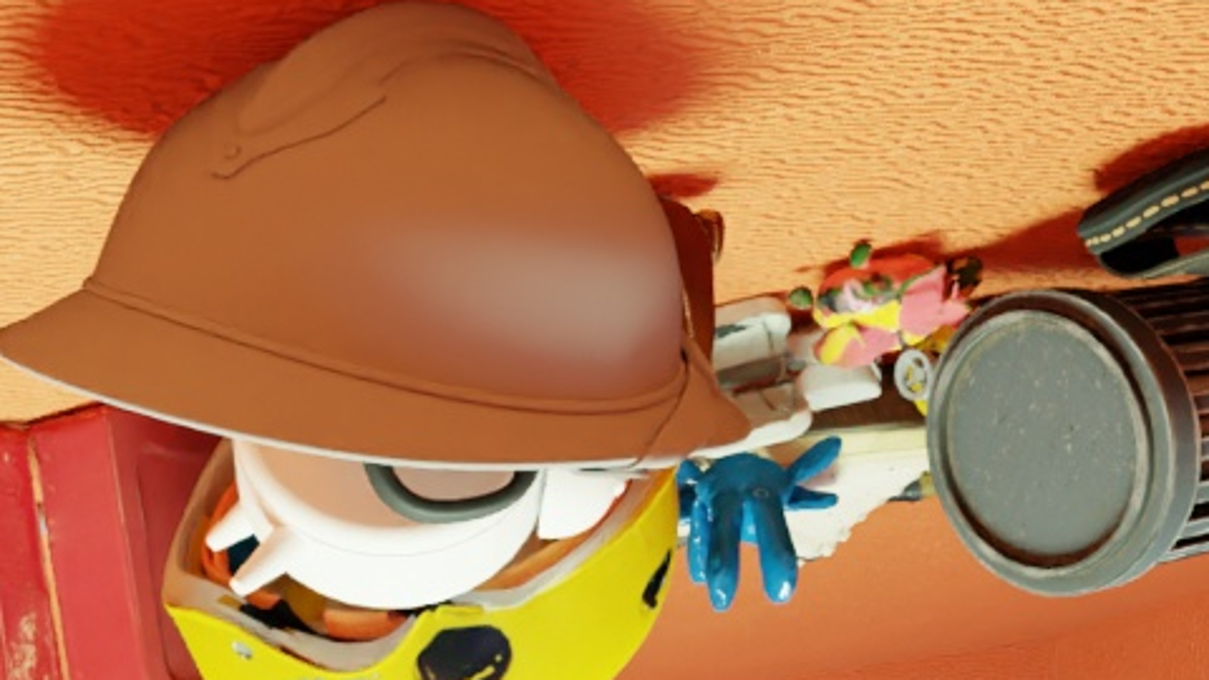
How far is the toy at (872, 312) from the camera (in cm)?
107.0
